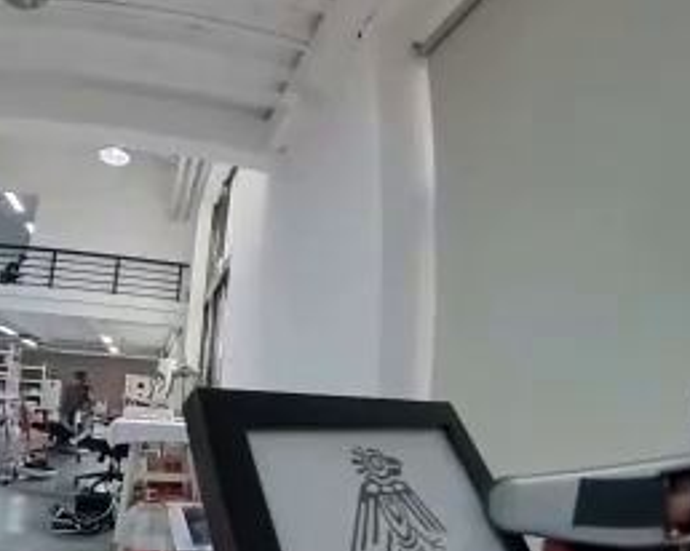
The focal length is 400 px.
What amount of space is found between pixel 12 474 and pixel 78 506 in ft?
4.714

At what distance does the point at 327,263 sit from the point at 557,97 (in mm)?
973

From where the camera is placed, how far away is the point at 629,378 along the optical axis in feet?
2.514

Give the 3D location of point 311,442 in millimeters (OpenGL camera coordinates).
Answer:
(-10, -56, -129)

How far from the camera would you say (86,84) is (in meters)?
2.041

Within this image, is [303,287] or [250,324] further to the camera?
[250,324]

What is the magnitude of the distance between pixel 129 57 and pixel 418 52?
1454 mm

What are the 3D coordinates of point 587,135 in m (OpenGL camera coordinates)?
(0.602, 0.367, -0.982)

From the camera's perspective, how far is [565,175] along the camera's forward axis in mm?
1019

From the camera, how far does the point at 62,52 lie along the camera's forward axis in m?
1.788

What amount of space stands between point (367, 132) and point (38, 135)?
74.50 inches

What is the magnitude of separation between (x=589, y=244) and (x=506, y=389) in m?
0.407

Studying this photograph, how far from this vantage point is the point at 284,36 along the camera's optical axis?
6.495ft

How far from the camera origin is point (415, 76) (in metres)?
1.612

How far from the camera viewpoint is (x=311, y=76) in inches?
81.56

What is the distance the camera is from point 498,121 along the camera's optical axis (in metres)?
1.255

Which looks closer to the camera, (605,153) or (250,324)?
(605,153)

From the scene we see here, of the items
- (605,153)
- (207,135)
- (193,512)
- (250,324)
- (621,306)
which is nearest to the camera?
(621,306)

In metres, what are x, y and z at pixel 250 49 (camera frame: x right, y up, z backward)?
(-0.449, 1.194, -2.032)

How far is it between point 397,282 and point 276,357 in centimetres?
101.9

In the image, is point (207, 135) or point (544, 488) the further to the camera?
point (207, 135)

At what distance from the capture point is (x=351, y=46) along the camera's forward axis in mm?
1785

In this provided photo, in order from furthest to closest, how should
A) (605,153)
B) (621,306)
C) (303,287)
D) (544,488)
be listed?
(303,287) → (605,153) → (621,306) → (544,488)
